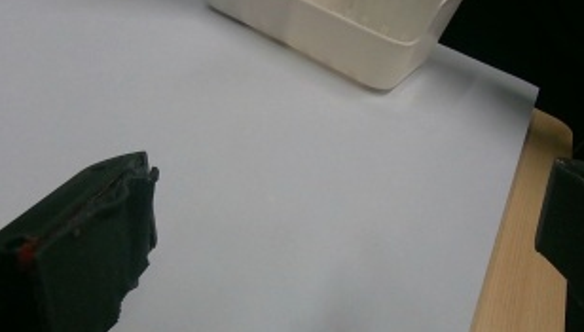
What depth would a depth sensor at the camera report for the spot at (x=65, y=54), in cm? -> 29.3
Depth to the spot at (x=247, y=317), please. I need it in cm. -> 17.5
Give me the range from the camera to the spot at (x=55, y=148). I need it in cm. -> 22.3
